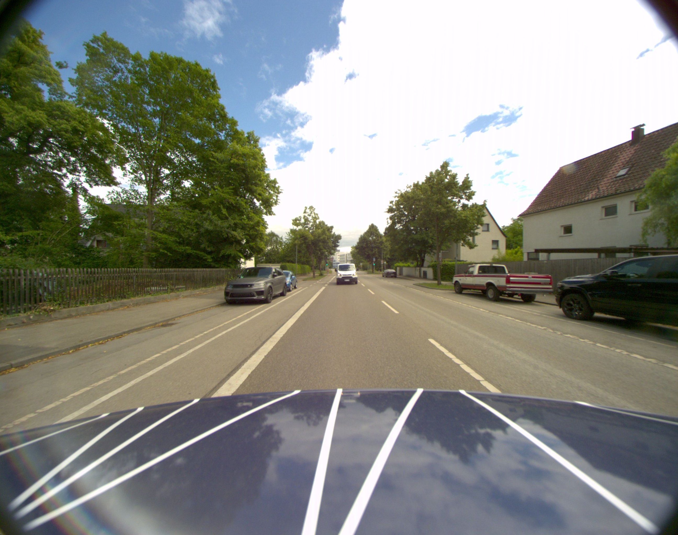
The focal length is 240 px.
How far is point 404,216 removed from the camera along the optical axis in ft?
115

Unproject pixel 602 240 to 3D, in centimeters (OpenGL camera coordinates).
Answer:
(1741, 198, -1584)

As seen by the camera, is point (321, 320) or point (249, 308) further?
point (249, 308)

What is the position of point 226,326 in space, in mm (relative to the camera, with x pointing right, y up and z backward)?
(-3448, -1709, -7229)

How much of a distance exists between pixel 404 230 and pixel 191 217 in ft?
92.3

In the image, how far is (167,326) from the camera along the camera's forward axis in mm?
7392

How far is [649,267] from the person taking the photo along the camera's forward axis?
5700mm

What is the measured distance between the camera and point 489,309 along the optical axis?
9.63 meters

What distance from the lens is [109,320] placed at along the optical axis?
7.44m

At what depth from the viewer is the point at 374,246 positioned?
2376 inches

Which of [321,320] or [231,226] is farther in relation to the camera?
[231,226]

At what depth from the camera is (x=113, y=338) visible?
229 inches

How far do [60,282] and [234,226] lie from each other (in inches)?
453

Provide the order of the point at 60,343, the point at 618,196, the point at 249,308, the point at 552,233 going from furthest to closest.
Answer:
1. the point at 552,233
2. the point at 618,196
3. the point at 249,308
4. the point at 60,343

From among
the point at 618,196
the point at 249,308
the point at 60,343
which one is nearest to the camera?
the point at 60,343

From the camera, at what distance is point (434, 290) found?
1749 centimetres

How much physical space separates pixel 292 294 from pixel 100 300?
908 cm

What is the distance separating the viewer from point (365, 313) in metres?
8.68

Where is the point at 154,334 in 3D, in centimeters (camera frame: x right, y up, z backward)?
(-505, -176, -647)

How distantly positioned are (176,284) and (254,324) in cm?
686

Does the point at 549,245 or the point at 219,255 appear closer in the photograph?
the point at 219,255

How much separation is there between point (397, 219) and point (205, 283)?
29.8 metres

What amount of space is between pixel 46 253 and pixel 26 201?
30.2 feet
